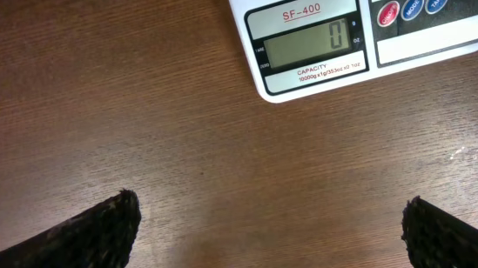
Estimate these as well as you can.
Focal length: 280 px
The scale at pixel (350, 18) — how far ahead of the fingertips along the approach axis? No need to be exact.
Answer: 11cm more.
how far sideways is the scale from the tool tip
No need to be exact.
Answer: Looks like 5cm to the right.
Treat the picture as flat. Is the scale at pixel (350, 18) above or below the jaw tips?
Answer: In the picture, the scale at pixel (350, 18) is above the jaw tips.
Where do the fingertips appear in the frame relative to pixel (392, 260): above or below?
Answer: The fingertips appear above pixel (392, 260) in the frame.
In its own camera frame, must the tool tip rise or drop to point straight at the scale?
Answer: The gripper should go up.
